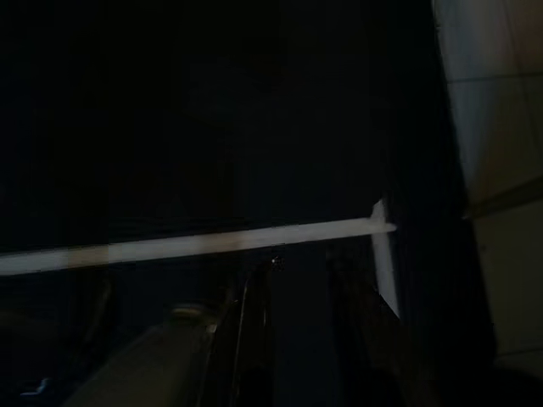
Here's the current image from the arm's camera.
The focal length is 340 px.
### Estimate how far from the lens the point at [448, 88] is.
60.0 cm

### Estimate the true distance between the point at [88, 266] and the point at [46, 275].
6.6 cm

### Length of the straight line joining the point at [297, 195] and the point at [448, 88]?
33.1 cm

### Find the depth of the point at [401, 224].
55.6 cm

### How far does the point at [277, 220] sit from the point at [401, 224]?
20.1 cm

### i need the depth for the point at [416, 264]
54.9 cm

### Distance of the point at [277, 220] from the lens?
54.6 cm

